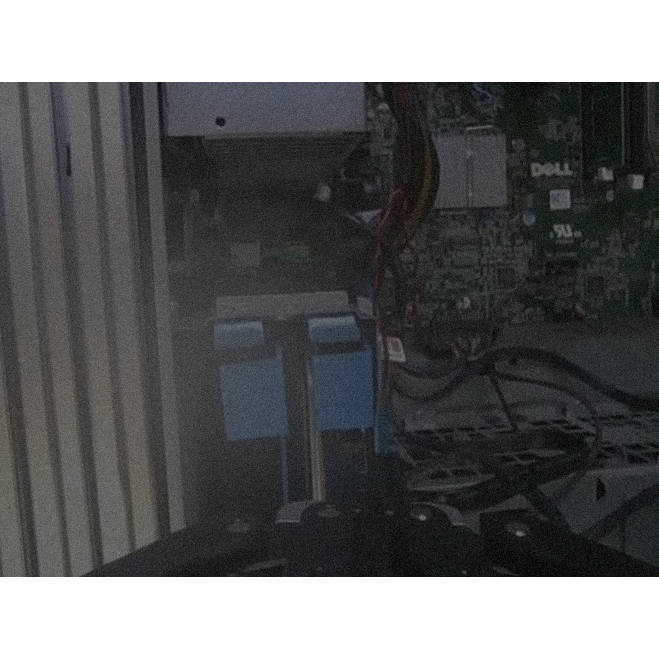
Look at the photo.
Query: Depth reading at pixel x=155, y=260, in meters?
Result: 0.166m.
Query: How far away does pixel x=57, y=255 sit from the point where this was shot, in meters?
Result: Somewhere near 0.320m.
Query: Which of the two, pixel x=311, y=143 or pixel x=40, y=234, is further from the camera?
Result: It would be pixel x=40, y=234.
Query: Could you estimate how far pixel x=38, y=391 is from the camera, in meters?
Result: 0.325m, roughly.
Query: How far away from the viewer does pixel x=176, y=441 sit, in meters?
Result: Around 0.176m.
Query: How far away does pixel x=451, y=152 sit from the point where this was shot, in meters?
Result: Around 0.318m.
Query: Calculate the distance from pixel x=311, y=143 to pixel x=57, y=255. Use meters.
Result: About 0.204m apart.
